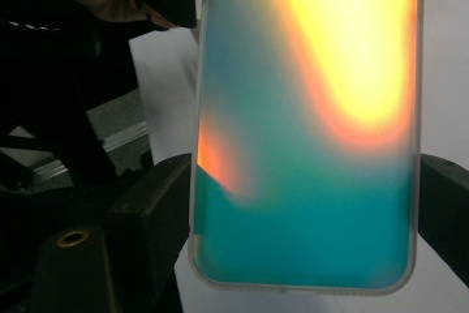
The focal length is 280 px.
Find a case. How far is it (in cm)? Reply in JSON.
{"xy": [306, 150], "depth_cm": 8.0}
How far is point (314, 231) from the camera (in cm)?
8.1
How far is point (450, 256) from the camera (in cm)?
7.7
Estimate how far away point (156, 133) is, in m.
0.351
